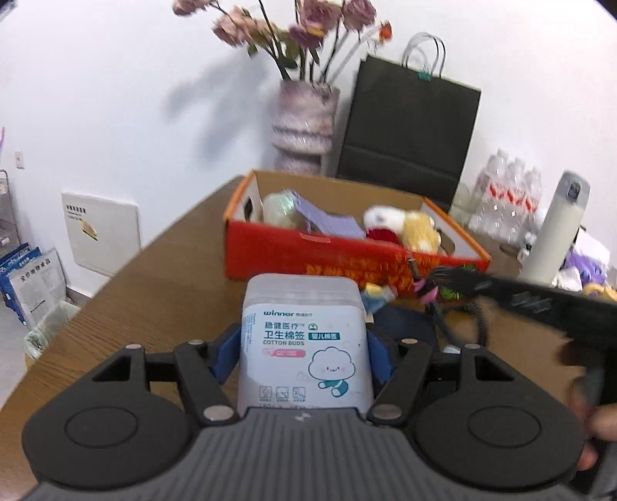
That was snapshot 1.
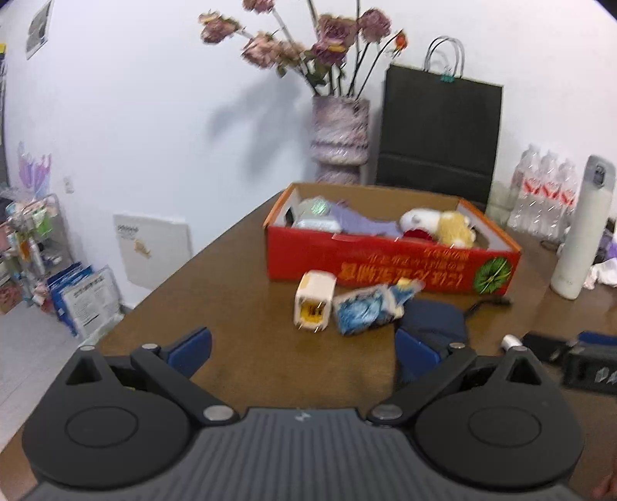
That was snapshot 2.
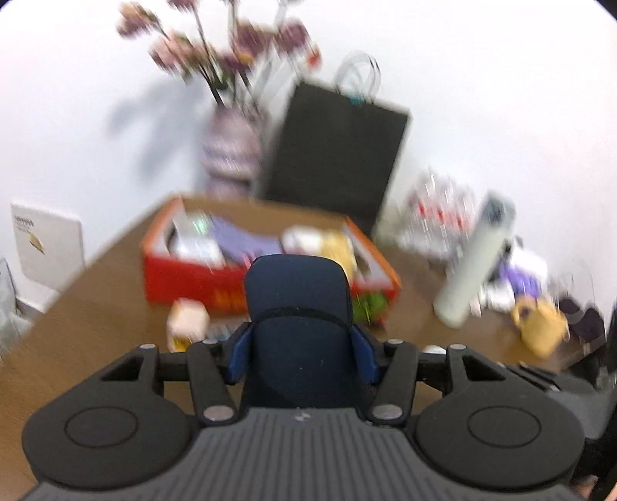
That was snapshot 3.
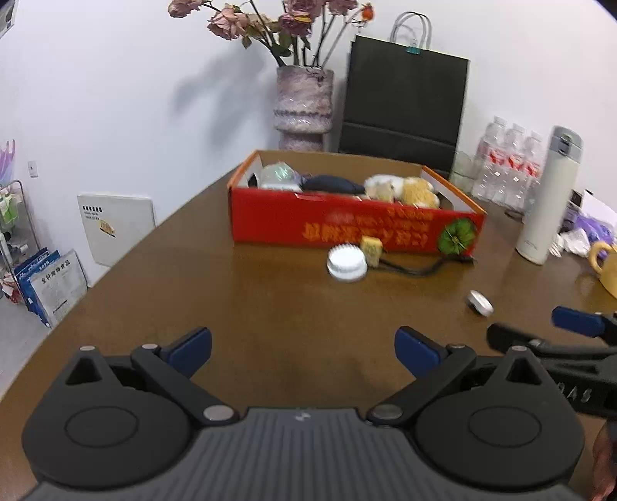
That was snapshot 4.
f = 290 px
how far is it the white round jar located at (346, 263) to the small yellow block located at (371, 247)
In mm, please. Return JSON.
{"estimate_mm": 37}
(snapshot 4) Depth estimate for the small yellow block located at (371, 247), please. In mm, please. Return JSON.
{"estimate_mm": 305}
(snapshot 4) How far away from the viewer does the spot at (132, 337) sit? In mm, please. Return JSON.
{"estimate_mm": 203}
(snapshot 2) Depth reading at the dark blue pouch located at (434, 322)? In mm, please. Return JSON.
{"estimate_mm": 239}
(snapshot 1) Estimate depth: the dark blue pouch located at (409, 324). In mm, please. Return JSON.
{"estimate_mm": 249}
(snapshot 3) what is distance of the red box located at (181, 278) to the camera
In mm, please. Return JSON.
{"estimate_mm": 298}
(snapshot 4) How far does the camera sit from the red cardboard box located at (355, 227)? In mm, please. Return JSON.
{"estimate_mm": 326}
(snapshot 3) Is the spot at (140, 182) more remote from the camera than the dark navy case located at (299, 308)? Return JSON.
{"estimate": true}
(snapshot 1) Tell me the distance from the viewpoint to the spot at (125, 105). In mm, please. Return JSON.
{"estimate_mm": 631}
